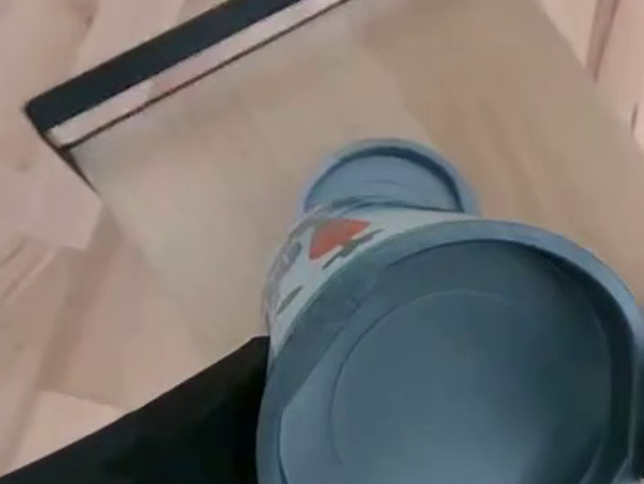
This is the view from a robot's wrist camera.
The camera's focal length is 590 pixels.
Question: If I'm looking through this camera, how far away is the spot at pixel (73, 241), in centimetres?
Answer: 36cm from the camera.

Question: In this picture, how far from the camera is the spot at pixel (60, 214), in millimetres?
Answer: It's roughly 361mm from the lens.

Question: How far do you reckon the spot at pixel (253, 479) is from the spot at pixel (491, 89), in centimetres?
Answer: The distance is about 20cm.

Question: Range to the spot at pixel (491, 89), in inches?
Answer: That's 9in.

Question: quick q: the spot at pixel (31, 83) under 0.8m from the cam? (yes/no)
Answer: Yes

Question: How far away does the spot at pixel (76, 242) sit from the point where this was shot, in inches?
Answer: About 14in from the camera.

